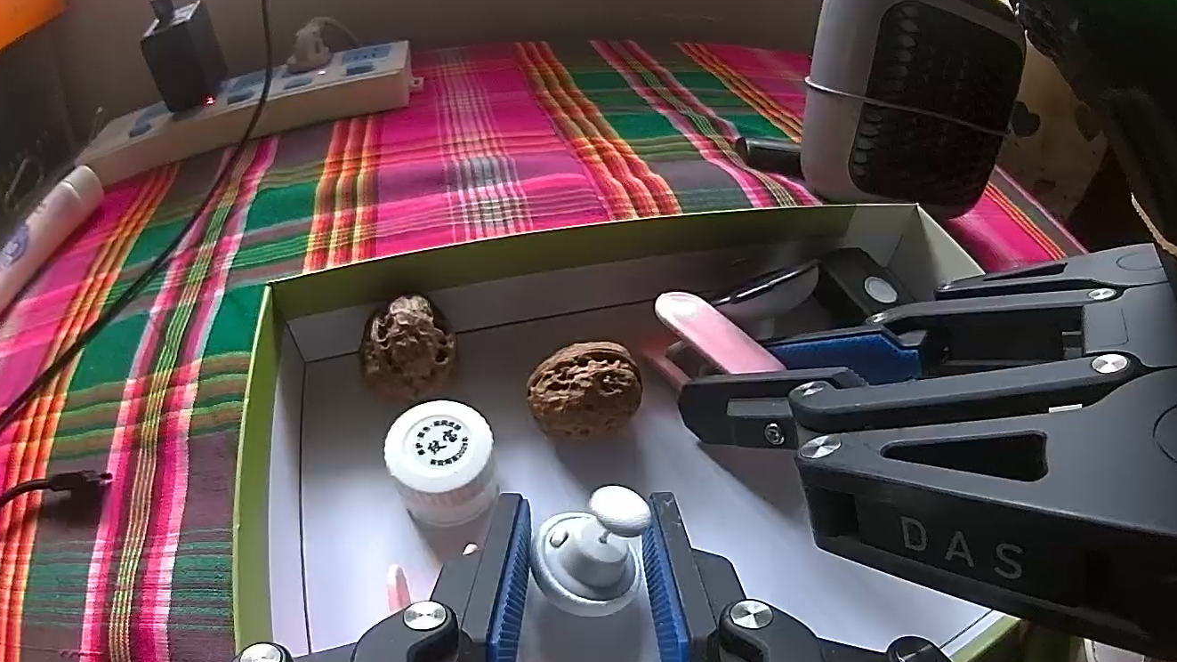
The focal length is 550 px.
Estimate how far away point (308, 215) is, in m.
0.217
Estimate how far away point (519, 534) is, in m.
0.105
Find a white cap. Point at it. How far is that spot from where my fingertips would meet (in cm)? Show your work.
Where the fingertips would meet: at (583, 514), depth: about 13.1 cm
White cap: at (439, 450), depth: about 12.5 cm
Forward = object depth - fingertip depth = 12.5 - 13.1 = -0.6 cm
Right of the fingertips: about -3.4 cm
Down from the fingertips: about -1.6 cm
Straight-line distance = sqrt(forward^2 + right^2 + down^2) = sqrt((-0.6)^2 + (-3.4)^2 + (-1.6)^2) = 3.8 cm
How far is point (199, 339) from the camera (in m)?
0.167
